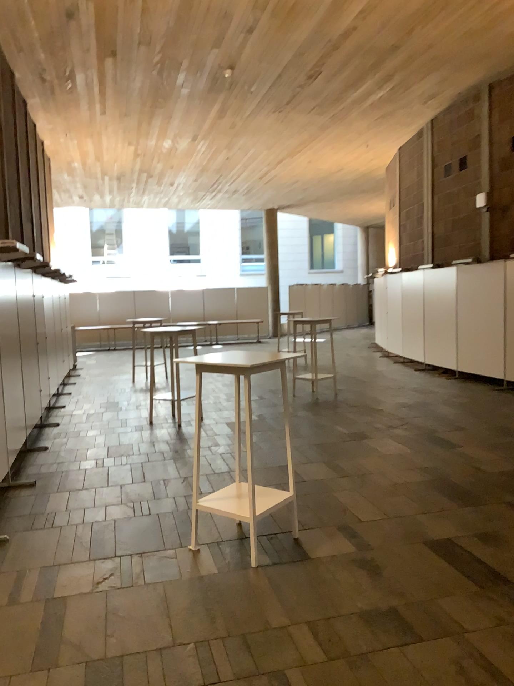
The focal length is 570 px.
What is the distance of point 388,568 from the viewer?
316 centimetres

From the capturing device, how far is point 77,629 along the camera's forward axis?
269 centimetres

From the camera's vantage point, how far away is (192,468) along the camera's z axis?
348 cm

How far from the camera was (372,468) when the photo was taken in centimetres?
480

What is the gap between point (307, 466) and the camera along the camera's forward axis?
498cm

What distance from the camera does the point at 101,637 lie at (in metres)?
2.62

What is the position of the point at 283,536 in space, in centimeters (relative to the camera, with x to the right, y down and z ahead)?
(18, 127, 361)

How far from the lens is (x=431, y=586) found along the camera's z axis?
2.95m

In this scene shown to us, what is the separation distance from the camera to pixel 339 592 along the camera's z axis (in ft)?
9.63

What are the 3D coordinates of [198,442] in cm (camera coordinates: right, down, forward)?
(-36, 67, 356)

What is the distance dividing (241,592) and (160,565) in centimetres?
57

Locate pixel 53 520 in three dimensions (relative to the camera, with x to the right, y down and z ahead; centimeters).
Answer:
(-142, 129, 400)

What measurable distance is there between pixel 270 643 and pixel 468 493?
2.26m

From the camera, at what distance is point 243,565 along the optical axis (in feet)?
10.6
